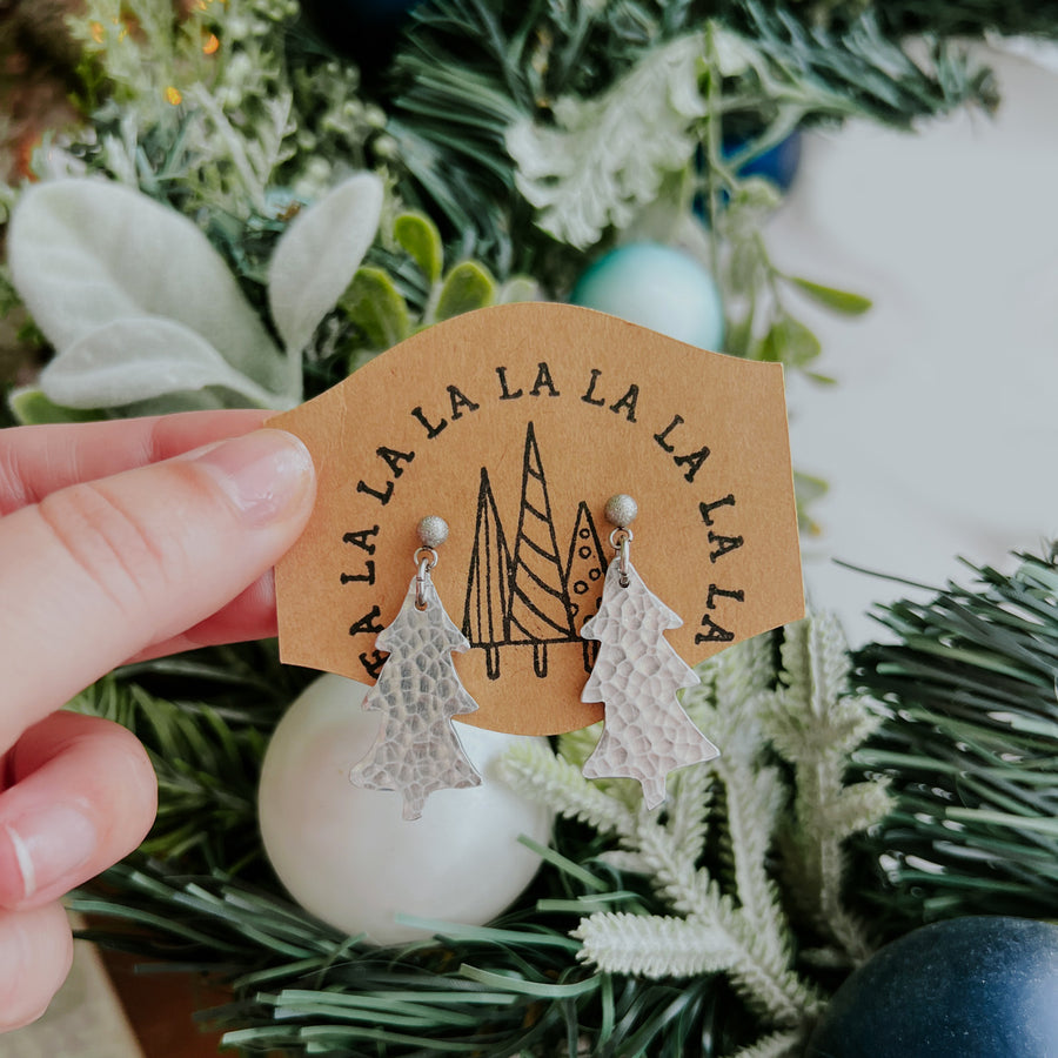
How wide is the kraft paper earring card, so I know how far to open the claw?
6.4 cm
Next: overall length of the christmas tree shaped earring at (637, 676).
4.6 cm
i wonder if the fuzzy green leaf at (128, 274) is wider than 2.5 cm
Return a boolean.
true
